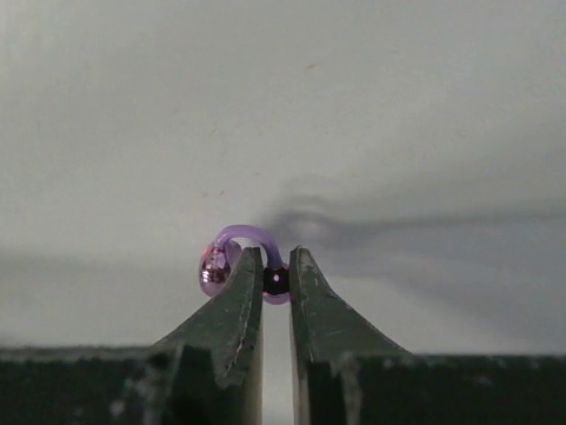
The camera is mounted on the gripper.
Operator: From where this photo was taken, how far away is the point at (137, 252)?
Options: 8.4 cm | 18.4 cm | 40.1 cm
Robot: 18.4 cm
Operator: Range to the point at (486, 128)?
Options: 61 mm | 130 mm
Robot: 130 mm
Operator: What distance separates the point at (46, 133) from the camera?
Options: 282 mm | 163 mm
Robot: 163 mm
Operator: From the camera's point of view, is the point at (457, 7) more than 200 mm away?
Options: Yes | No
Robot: No
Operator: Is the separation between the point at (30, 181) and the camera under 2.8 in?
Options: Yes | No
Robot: No
